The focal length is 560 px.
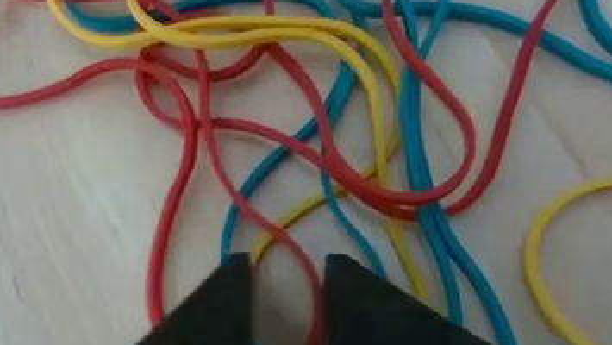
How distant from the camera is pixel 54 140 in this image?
12.2cm

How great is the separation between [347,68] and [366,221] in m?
0.033

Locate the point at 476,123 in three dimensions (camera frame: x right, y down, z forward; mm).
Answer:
(33, -10, 116)

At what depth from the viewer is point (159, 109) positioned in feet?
0.400

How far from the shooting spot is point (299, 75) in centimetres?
12.2

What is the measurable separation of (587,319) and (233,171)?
0.071m

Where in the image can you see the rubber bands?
(287, 92)

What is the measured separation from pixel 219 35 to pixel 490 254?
0.229 feet

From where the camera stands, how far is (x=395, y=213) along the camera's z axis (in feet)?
0.359

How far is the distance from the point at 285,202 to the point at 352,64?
32 millimetres

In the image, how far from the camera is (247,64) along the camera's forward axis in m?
0.122

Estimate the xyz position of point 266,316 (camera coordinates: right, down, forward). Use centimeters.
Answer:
(-0.8, 2.8, 10.7)

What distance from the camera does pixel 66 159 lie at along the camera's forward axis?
0.394 feet

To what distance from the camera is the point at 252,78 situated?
12.2 cm

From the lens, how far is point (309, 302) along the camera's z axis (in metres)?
0.108
